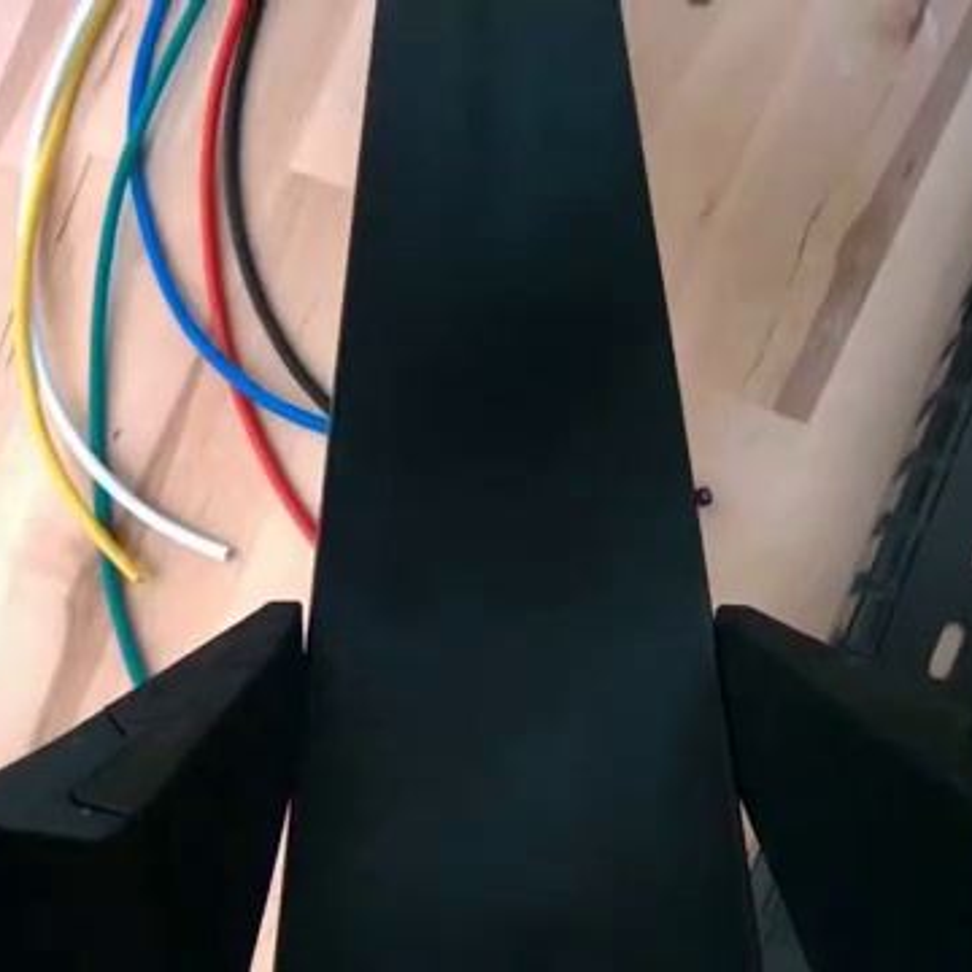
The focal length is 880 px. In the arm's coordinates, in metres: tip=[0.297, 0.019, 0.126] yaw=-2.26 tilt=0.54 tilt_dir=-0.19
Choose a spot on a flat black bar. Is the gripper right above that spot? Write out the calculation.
Flat black bar: at (506, 406)
Spot straight below the gripper: (527, 648)
Gap right in the picture ≈ -0.002 m
Gap up in the picture ≈ 0.031 m
Picture right, in the arm's axes = (cos(yaw), sin(yaw)) = (cos(-2.26), sin(-2.26)) = (-0.636, -0.772)
Picture up, in the arm's axes = (-sin(yaw), cos(yaw)) = (0.772, -0.636)
Move = gap right · picture right + gap up · picture up = -0.002 · (-0.636, -0.772) + 0.031 · (0.772, -0.636) = (0.025, -0.018) m
Target = tip + move = (0.297, 0.019) + (0.025, -0.018) = (0.322, 0.001) m
Distance to move = √(0.025² + (-0.018)²) = 0.031 m
Lined up (within 0.02 m)? 0.031 ≥ 0.02, so no
